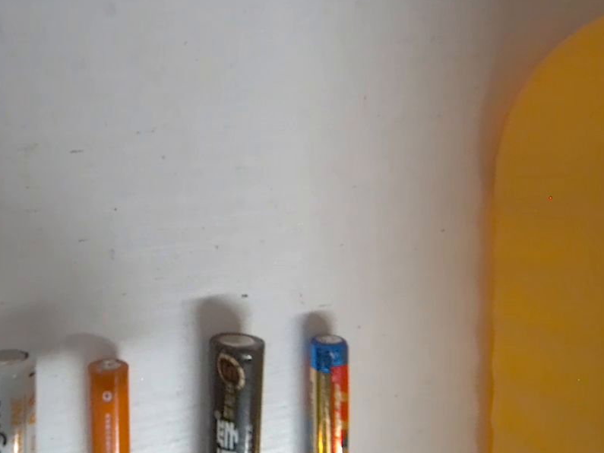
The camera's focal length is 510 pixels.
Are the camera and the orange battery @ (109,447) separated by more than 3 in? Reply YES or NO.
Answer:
YES
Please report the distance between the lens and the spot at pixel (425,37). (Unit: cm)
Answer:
Maybe 15.6 cm.
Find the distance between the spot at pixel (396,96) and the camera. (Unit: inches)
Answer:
Approximately 6.0 in.
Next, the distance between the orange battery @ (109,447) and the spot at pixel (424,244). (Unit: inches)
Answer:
Just about 4.0 in.
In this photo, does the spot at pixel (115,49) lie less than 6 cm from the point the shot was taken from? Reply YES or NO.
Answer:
NO
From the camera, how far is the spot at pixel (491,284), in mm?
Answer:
That's 175 mm.
